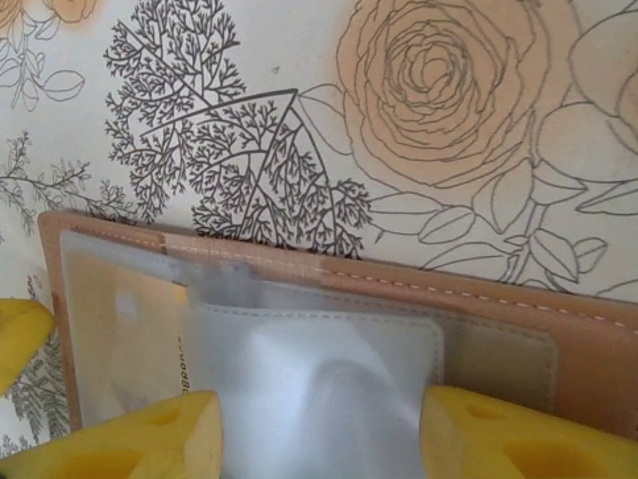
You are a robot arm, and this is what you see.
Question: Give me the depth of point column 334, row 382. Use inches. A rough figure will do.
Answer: ~4 in.

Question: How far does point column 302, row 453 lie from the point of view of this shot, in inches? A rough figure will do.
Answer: ~4 in.

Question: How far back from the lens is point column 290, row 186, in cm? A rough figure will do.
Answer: ~11 cm.

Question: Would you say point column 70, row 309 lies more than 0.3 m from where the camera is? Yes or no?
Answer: No.

